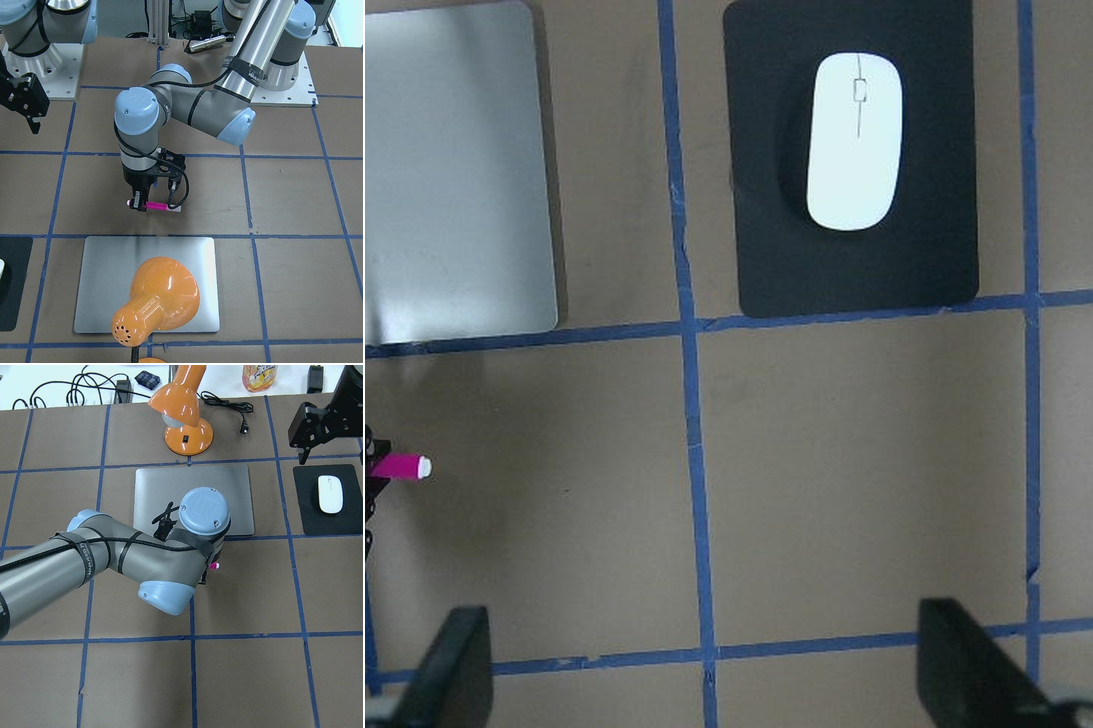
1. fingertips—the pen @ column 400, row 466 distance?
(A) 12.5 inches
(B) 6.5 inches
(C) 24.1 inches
A
